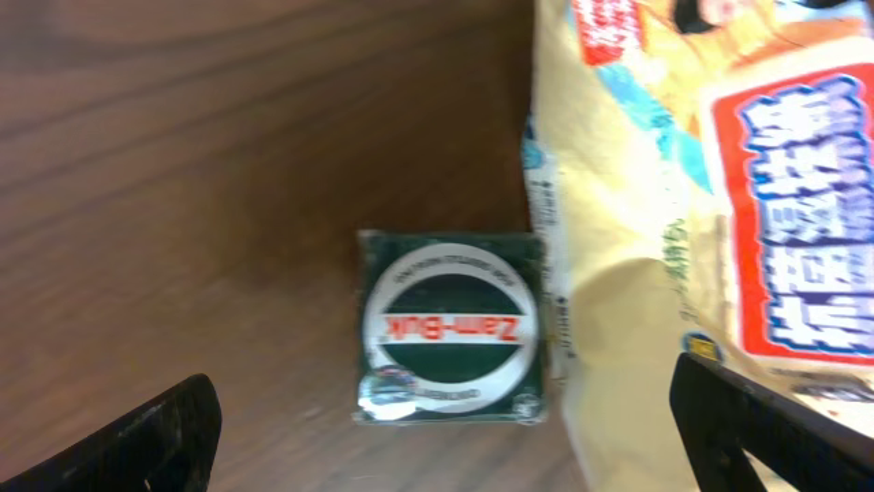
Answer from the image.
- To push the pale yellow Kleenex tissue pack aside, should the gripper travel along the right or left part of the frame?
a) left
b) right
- b
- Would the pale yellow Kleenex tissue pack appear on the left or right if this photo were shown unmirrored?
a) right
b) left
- a
